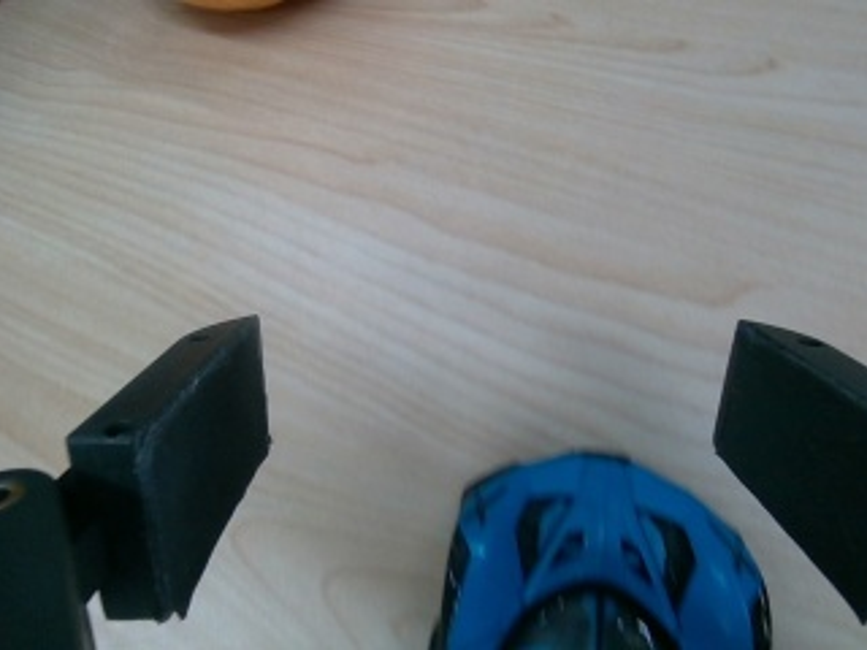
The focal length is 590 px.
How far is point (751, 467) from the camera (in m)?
0.09
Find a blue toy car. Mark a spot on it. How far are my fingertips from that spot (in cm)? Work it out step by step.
Where the fingertips would meet: at (478, 369), depth ≈ 11.2 cm
Blue toy car: at (600, 564), depth ≈ 12.4 cm
Ahead = object depth - fingertip depth = 12.4 - 11.2 = 1.2 cm
Right of the fingertips ≈ 2.7 cm
Down from the fingertips ≈ 4.2 cm
Total distance = √(ahead² + right² + down²) = √(1.2² + 2.7² + 4.2²) = 5.1 cm
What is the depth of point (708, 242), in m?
0.18
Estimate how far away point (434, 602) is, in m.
0.15
